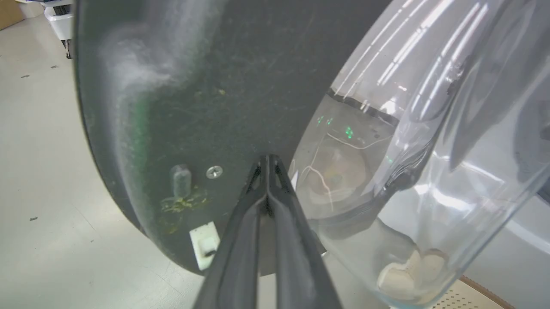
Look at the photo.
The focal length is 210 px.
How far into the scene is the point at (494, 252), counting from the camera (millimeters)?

407 mm

